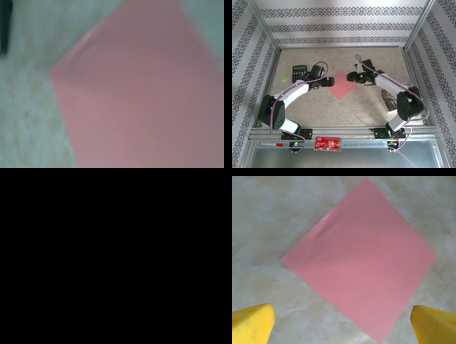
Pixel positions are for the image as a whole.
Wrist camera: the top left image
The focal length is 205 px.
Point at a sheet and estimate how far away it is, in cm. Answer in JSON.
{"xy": [152, 93], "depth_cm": 21.0}
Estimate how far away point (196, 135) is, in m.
0.183
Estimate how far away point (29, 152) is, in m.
0.334
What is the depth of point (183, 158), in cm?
18.9
